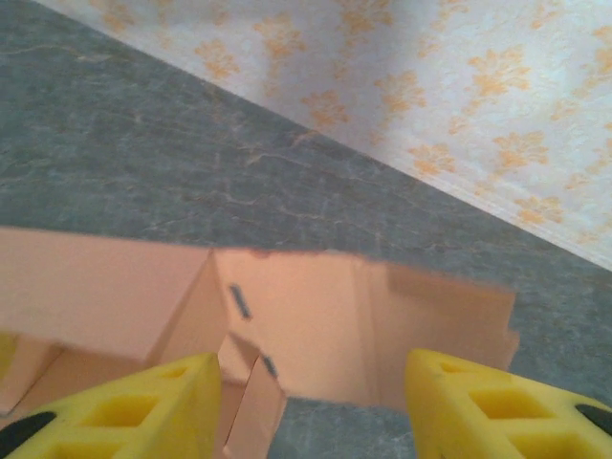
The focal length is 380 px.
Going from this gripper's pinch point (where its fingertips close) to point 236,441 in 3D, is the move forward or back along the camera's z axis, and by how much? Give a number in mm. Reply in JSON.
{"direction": "forward", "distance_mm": 42}

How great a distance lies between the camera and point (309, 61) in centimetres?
40.8

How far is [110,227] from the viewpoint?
0.349 m

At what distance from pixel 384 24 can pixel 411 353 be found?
34.7 cm

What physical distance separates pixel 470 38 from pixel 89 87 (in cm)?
41.0

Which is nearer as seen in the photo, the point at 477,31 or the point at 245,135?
the point at 477,31

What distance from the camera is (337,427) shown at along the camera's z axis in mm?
308

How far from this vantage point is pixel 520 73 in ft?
1.121

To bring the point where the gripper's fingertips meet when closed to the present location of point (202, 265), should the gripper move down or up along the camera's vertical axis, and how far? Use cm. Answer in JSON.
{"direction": "up", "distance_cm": 2.4}

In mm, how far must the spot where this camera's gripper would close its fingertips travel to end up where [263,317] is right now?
37

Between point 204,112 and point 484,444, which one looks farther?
point 204,112

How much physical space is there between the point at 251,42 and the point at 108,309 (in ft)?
1.270

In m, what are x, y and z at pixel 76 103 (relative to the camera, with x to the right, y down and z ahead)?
(-0.258, -0.136, 0.411)

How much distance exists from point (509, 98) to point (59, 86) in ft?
1.579

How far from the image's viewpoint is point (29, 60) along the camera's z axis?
425mm

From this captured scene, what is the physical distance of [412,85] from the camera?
1.272 feet

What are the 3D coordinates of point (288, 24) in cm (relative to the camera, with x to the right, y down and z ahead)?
(-2.2, -20.9, 38.4)

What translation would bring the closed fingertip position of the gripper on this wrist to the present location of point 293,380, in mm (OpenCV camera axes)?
(-7, 28, 60)

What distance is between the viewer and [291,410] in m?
0.307

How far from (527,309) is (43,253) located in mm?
450

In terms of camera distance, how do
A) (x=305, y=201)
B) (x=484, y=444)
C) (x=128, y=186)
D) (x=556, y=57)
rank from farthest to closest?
(x=305, y=201), (x=128, y=186), (x=556, y=57), (x=484, y=444)

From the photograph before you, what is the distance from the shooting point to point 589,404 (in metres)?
0.064

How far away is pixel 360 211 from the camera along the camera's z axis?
1.407ft

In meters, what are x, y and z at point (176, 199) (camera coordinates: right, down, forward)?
(-0.136, -0.028, 0.381)

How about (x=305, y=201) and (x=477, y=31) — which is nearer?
(x=477, y=31)

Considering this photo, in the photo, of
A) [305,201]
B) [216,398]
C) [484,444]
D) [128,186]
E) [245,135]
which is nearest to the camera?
[484,444]

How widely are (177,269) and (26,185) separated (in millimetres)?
336
